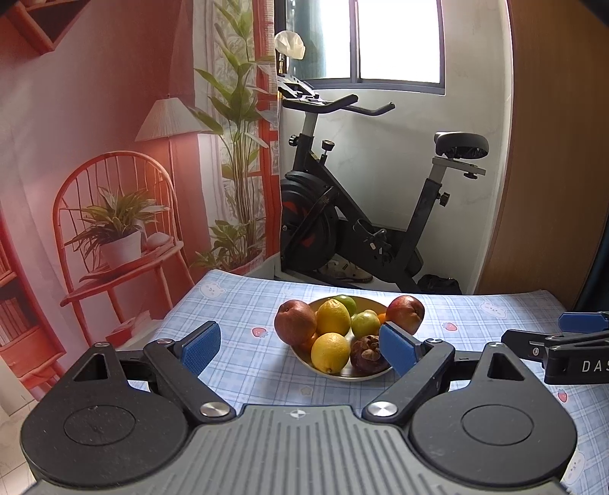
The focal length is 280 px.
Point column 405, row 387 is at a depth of 6.8 cm.
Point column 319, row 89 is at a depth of 132.4 cm.
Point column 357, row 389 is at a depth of 36.5 cm.
